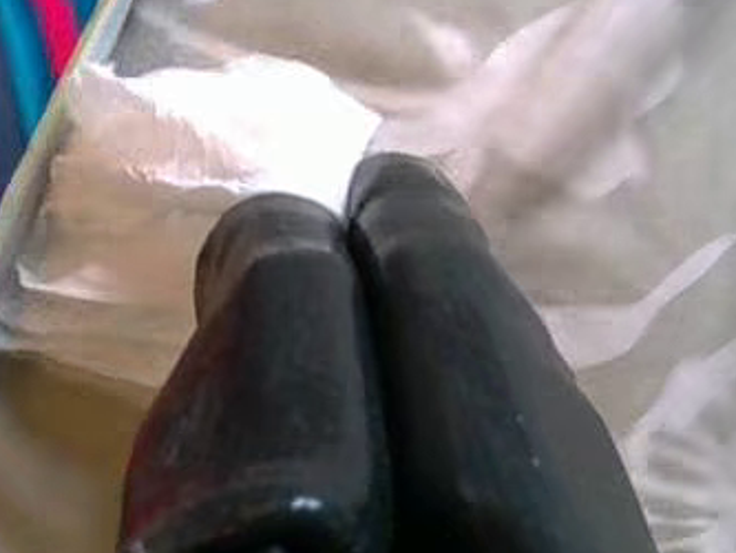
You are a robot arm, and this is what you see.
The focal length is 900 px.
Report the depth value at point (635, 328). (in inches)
I'd estimate 5.4 inches.
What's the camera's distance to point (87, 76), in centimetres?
It's about 11.2 centimetres away.
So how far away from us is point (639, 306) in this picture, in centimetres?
The depth is 13.5 centimetres.
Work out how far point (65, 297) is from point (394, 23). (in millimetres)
approx 59 millimetres
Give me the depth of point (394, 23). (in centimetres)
The camera is 12.5 centimetres from point (394, 23).
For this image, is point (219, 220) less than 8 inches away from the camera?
Yes.
